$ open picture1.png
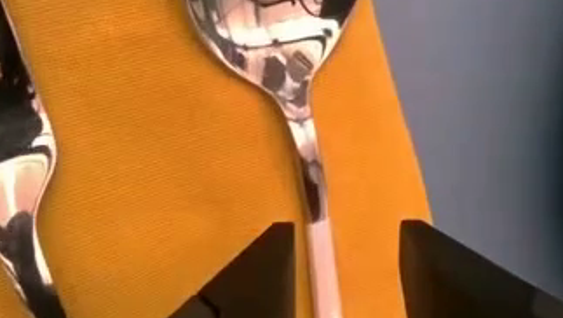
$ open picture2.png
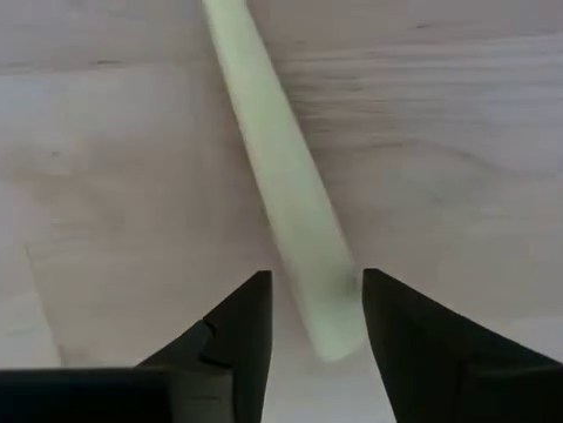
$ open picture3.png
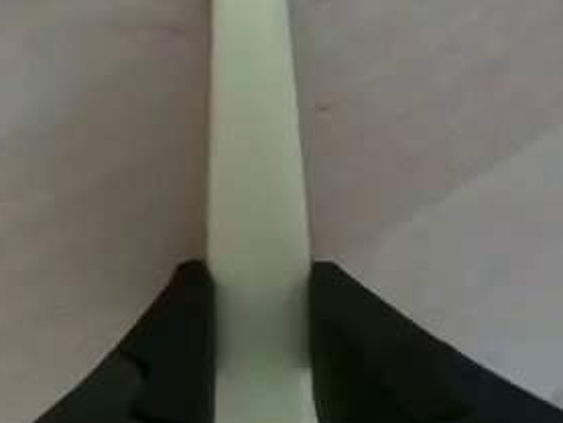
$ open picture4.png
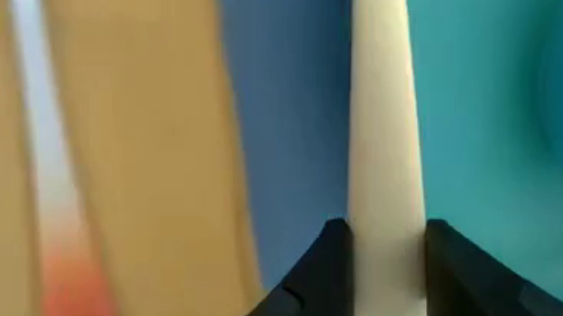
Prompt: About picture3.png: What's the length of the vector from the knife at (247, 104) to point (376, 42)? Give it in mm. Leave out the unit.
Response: 21

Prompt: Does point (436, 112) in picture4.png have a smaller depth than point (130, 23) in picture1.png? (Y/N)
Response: N

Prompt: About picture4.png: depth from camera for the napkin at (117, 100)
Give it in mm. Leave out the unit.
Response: 139

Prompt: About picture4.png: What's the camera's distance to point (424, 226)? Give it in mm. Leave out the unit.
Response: 101

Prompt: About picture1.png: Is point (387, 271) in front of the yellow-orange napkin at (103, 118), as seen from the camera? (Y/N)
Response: N

